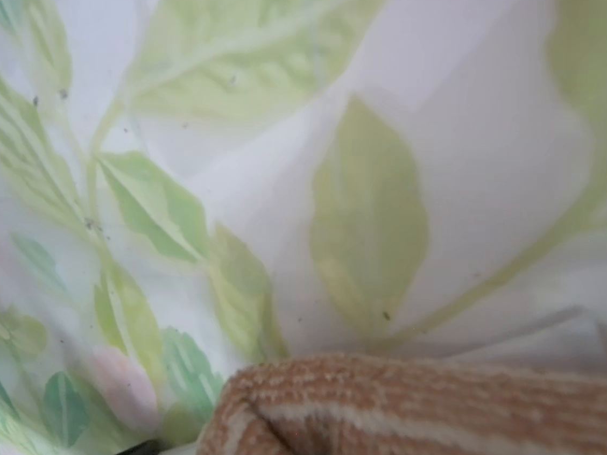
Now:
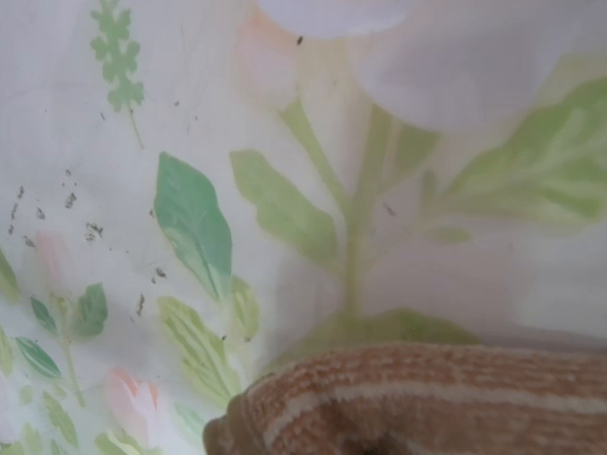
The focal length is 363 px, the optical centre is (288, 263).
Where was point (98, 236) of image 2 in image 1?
out of view
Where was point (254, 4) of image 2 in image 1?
out of view
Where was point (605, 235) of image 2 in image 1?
out of view
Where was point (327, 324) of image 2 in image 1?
[156, 27]
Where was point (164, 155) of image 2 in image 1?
out of view
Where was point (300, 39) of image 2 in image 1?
out of view
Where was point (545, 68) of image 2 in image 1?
out of view
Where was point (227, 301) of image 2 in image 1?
[24, 29]
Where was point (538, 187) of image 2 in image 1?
out of view
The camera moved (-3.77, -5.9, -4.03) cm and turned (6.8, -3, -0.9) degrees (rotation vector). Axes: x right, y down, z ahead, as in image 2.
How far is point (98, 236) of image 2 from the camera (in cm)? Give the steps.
Match in image 1: out of view, so can't triangulate
Depth: about 16.0 cm
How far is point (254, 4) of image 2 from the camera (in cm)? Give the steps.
Match in image 1: out of view, so can't triangulate
Depth: about 10.2 cm
